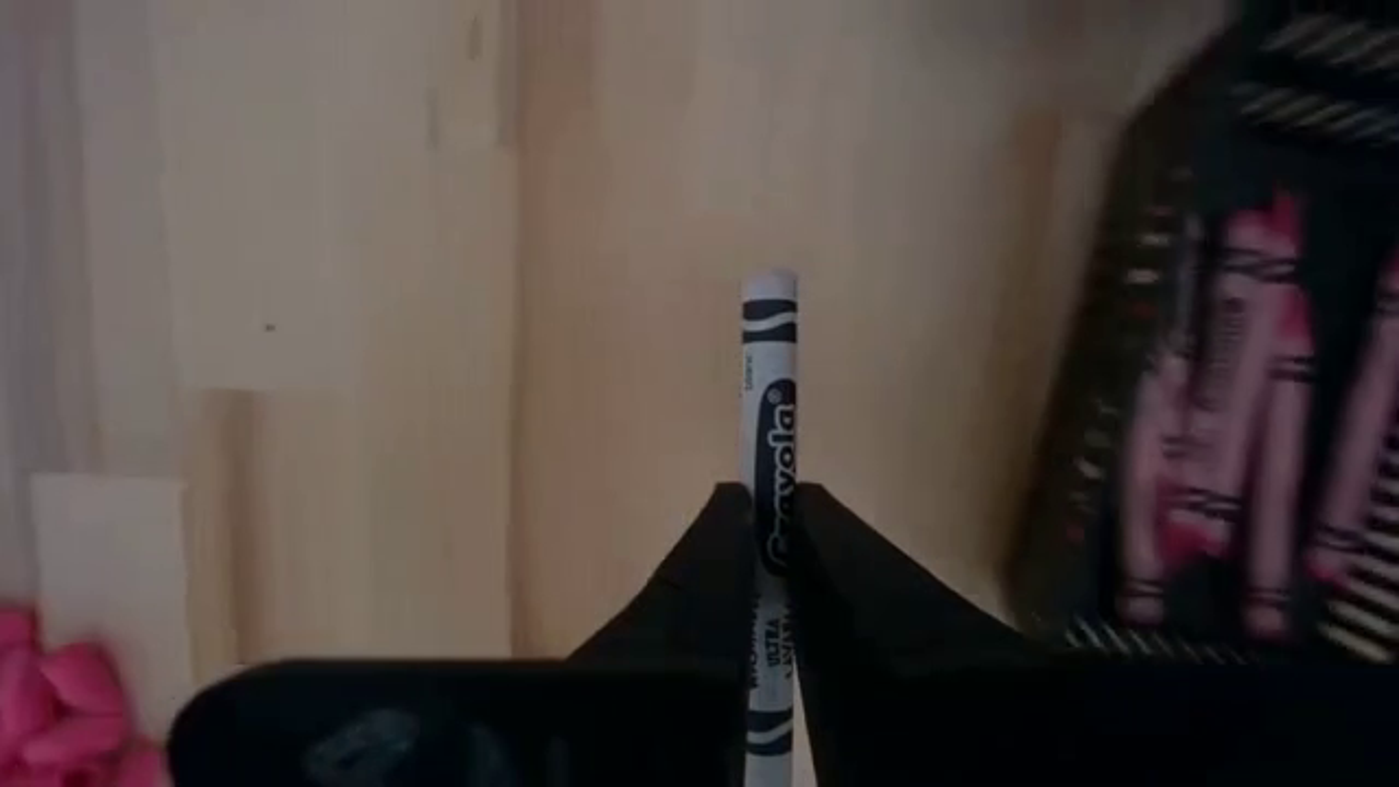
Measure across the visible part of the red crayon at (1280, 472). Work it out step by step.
Real span ≈ 9.4 cm
Opposite edges: (1263, 637), (1299, 289)
Span in the image = √((1299 - 1263)² + (637 - 289)²) = 350 px
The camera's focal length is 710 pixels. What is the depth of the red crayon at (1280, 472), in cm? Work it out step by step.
Distance = focal length × real span / span in the image = 710 × 9.4 / 350 = 19.1 cm
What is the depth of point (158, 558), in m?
0.20
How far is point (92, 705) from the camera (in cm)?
19.7
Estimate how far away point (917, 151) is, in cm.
18.2
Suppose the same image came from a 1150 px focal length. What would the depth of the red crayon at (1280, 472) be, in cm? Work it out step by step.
Distance = focal length × real span / span in the image = 1150 × 9.4 / 350 = 30.9 cm
